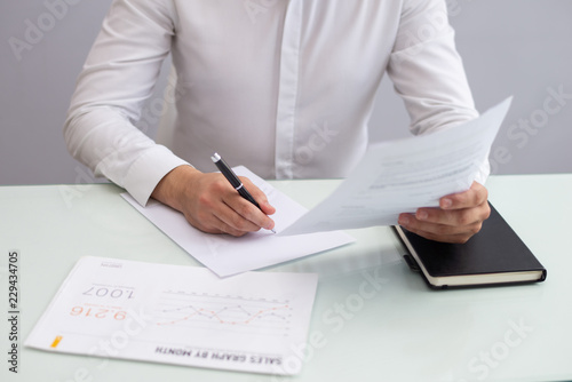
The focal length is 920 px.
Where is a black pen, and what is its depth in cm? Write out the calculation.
Pixel: (233, 180)
Edge pixels: (213, 154), (275, 232)
Span in the image = √((275 − 213)² + (232 − 154)²) = 100 px
Physical span ≈ 12.6 cm
Depth = focal length × physical span ÷ span in the image = 920 × 12.6 ÷ 100 = 115.9 cm
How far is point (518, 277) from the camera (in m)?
1.105
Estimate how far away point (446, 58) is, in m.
1.463
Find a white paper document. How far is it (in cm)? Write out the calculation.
Pixel: (179, 315)
Edge pixels: (46, 310), (309, 319)
Span in the image = √((309 − 46)² + (319 − 310)²) = 263 px
Physical span ≈ 29.4 cm
Depth = focal length × physical span ÷ span in the image = 920 × 29.4 ÷ 263 = 102.8 cm
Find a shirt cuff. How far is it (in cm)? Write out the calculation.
Pixel: (150, 172)
Edge pixels: (129, 193), (171, 151)
Span in the image = √((171 − 129)² + (193 − 151)²) = 59 px
Physical span ≈ 8.2 cm
Depth = focal length × physical span ÷ span in the image = 920 × 8.2 ÷ 59 = 127.9 cm
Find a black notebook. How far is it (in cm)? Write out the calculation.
Pixel: (474, 257)
Edge pixels: (404, 255), (541, 264)
Span in the image = √((541 − 404)² + (264 − 255)²) = 137 px
Physical span ≈ 16.7 cm
Depth = focal length × physical span ÷ span in the image = 920 × 16.7 ÷ 137 = 112.1 cm
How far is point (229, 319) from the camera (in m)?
1.027
